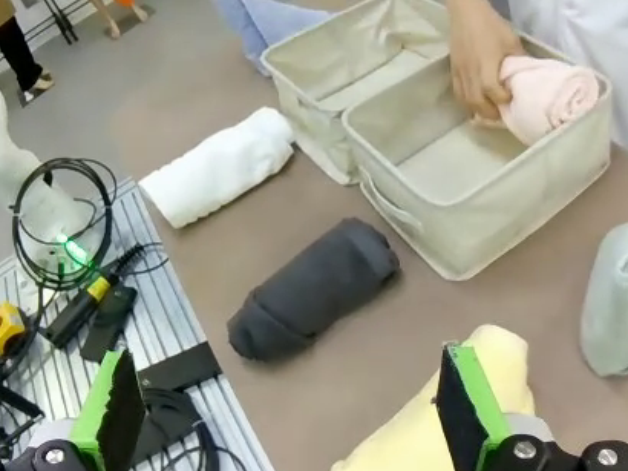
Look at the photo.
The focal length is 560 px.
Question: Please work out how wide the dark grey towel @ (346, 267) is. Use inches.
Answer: 3.3 in

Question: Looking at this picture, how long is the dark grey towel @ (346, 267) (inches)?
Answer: 8.4 in

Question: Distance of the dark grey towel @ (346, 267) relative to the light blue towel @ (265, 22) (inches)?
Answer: 21.4 in

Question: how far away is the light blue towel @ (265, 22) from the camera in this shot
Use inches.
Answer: 38.4 in

